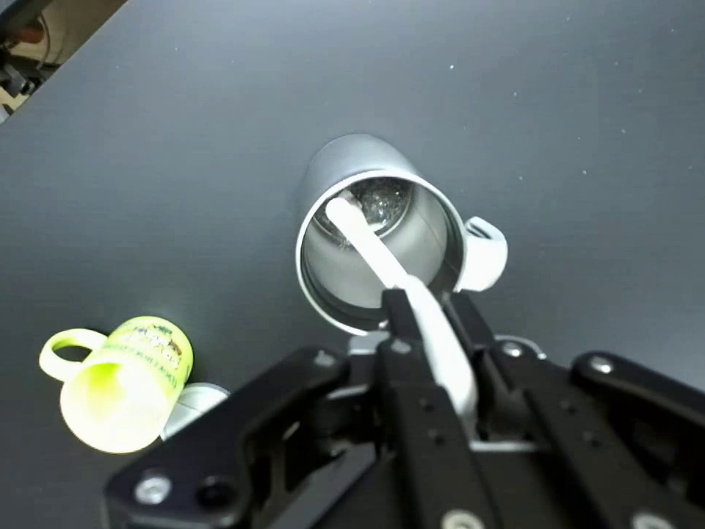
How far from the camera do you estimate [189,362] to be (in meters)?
0.51

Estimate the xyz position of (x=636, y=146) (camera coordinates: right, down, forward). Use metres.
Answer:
(0.249, -0.104, 0.486)

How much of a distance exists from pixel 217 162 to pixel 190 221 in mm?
60

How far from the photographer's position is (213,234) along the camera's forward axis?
49.2 centimetres

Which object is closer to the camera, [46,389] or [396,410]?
[396,410]

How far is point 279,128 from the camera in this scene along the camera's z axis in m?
0.47

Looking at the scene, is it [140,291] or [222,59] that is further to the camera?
[140,291]

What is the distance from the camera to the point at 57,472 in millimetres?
558

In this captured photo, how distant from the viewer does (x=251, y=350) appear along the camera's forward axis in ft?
1.73

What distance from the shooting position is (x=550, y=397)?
0.338 feet

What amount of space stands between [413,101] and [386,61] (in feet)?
0.13

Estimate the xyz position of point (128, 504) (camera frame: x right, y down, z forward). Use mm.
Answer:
(-33, 35, 77)

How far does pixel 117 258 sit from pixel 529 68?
0.40 metres

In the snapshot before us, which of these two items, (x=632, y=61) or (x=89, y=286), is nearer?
(x=632, y=61)

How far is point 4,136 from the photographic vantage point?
0.46 m

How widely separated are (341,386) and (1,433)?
57.7 centimetres

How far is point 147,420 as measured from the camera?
46.2 centimetres
